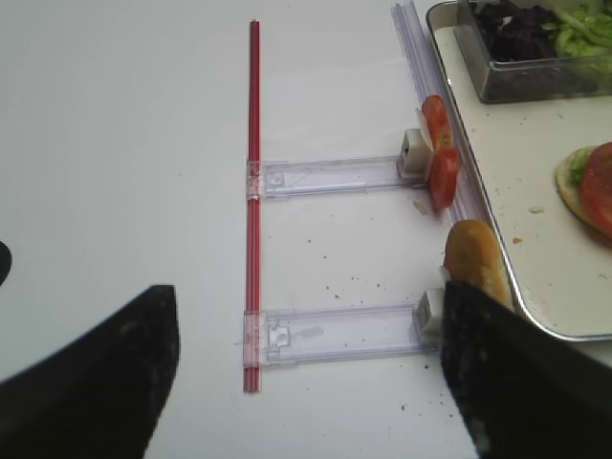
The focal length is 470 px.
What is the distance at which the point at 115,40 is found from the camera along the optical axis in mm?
525

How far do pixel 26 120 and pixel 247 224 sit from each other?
257 mm

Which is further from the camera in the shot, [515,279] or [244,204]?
[244,204]

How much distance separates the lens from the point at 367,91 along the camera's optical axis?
1.528ft

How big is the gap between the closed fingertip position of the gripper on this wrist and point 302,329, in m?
0.22

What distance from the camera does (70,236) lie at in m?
0.39

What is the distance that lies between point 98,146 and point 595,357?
1.429 ft

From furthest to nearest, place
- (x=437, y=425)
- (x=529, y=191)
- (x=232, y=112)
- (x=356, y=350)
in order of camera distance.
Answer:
(x=232, y=112)
(x=529, y=191)
(x=356, y=350)
(x=437, y=425)

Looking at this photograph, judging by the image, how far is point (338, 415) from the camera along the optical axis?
0.30m

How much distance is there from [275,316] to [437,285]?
122 mm

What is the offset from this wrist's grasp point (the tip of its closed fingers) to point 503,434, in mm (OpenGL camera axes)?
(36, -15, 33)

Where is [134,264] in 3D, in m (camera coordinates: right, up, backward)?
(-0.135, -0.045, -0.368)

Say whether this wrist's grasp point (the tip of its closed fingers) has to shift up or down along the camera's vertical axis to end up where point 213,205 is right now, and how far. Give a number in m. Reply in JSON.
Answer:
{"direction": "up", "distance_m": 0.030}

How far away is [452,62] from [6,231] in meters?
0.44

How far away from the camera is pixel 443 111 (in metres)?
0.37

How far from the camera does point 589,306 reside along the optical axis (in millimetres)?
333

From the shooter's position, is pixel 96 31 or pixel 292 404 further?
pixel 96 31

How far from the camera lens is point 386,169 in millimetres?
411

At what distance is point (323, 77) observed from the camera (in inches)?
18.84

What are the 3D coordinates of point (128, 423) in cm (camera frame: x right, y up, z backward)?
(-3.5, -4.2, -9.1)

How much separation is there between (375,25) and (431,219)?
0.26m

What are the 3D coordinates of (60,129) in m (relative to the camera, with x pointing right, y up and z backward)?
(-0.236, 0.074, -0.452)

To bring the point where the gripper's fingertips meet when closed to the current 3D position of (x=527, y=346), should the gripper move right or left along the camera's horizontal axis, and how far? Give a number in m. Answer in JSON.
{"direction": "right", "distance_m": 0.038}

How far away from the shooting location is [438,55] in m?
0.46

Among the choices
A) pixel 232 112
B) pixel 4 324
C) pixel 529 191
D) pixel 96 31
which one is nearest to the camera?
pixel 4 324

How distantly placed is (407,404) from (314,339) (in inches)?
2.89
